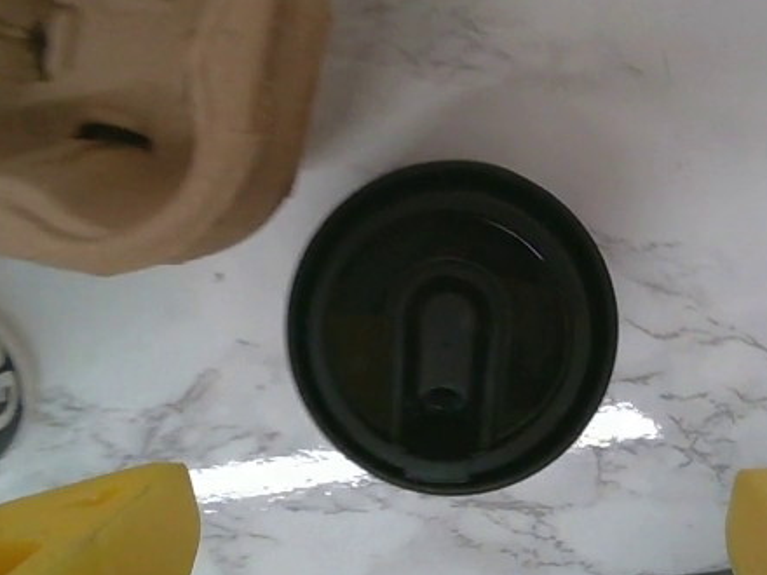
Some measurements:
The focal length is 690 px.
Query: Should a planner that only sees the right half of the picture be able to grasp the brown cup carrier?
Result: no
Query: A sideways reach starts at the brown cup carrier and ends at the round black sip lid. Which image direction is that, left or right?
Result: right
